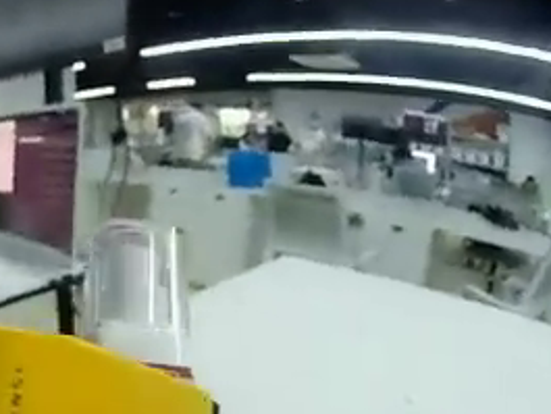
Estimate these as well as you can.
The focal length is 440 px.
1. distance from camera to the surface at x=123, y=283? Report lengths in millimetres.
102 millimetres.
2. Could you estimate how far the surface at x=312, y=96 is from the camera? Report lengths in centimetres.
558.5 centimetres.
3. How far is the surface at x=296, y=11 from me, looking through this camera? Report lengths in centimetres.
439.9 centimetres.
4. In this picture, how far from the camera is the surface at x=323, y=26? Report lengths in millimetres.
4667 millimetres.
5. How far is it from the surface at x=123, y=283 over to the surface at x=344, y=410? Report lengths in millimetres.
518 millimetres.
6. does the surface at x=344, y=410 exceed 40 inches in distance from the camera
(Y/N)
N.
